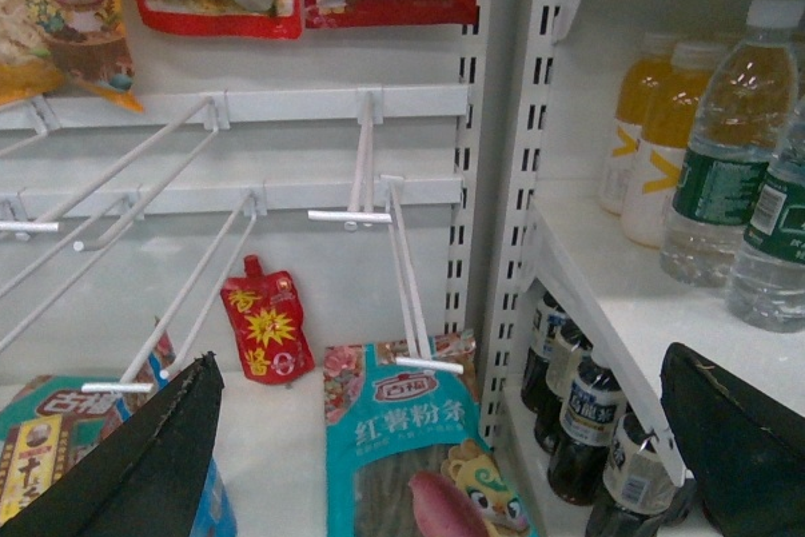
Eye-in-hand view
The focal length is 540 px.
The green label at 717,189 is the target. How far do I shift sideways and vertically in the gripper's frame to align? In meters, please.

Right by 0.24m and down by 0.10m.

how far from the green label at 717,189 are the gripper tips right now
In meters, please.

Around 0.40m.

